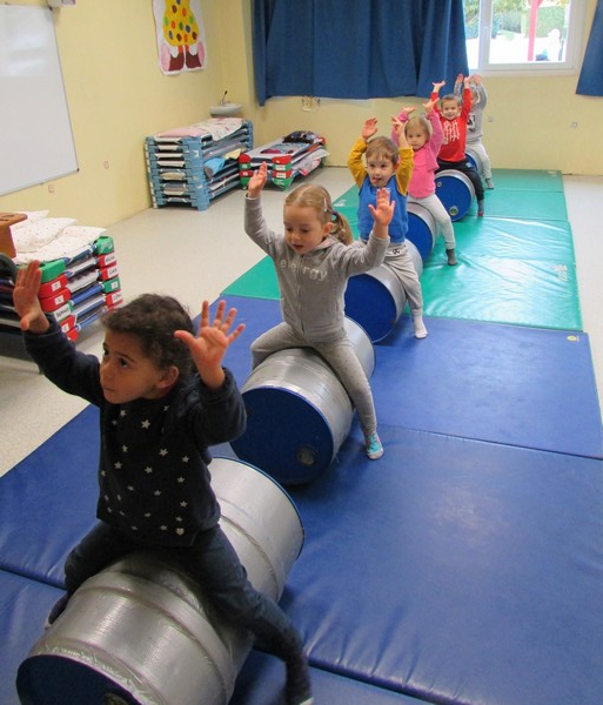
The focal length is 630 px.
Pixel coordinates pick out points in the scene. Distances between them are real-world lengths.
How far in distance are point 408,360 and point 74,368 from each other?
220 centimetres

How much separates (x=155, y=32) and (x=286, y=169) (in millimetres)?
1853

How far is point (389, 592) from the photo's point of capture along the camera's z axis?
2.03 metres

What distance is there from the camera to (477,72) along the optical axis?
284 inches

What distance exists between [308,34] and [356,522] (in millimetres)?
6681

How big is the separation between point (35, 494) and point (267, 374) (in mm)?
1034

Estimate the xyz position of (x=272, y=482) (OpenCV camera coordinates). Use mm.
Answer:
(-93, 411, 1992)

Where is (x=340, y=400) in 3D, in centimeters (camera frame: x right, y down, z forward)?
(15, 19, 251)

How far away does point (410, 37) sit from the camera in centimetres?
698

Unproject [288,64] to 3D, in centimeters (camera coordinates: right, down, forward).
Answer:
(-16, -348, 758)

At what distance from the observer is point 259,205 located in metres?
2.48

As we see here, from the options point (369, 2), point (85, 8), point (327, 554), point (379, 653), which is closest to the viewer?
point (379, 653)

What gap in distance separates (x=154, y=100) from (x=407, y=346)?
14.4 feet

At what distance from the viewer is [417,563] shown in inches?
83.7

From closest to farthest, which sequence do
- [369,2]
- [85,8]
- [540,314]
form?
[540,314] < [85,8] < [369,2]

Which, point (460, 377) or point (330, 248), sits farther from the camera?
point (460, 377)

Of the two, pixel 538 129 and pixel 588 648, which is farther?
pixel 538 129

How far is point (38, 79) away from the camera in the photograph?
193 inches

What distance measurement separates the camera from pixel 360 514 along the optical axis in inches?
92.3

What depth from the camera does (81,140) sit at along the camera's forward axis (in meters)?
5.51

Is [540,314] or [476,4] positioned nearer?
[540,314]

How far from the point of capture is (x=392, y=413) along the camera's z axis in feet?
9.60

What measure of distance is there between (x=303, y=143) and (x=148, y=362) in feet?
21.6
